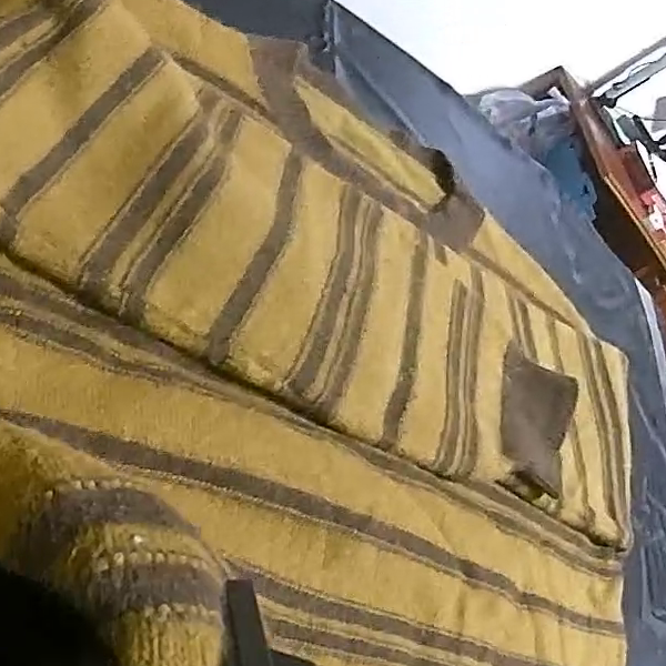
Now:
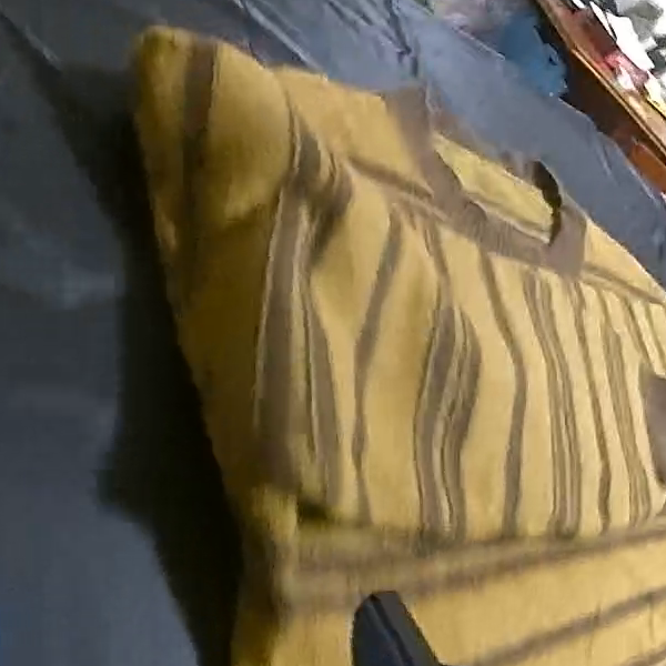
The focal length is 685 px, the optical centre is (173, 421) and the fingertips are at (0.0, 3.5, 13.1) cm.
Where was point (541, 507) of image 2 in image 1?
[272, 353]
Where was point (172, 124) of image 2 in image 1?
out of view
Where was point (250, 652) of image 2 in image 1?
out of view
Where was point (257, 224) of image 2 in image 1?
[3, 19]
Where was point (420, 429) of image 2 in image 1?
[122, 214]
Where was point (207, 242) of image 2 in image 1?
out of view
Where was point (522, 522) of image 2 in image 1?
[238, 351]
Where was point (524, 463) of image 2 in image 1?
[260, 304]
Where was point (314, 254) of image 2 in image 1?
[46, 47]
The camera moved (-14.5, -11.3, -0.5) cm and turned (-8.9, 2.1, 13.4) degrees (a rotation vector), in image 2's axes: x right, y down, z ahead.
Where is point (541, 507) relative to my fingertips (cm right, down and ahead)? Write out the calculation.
Match in image 1: (272, 353)
Lens distortion: too large to triangulate
Depth: about 27.9 cm
Right of the camera: about 16.8 cm
Down from the camera: about 4.0 cm
Offset = (right, down, depth) - fingertips = (16.8, 4.0, 27.9) - (0.0, 3.5, 13.1) = (16.8, 0.5, 14.8) cm
Between the fingers? no
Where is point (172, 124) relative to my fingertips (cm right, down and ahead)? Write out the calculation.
Match in image 1: out of view, so can't triangulate
Depth: about 21.4 cm
Right of the camera: about 0.0 cm
Down from the camera: about -9.9 cm
Offset = (right, down, depth) - fingertips = (0.0, -9.9, 21.4) - (0.0, 3.5, 13.1) = (0.0, -13.4, 8.3) cm
Between the fingers? no
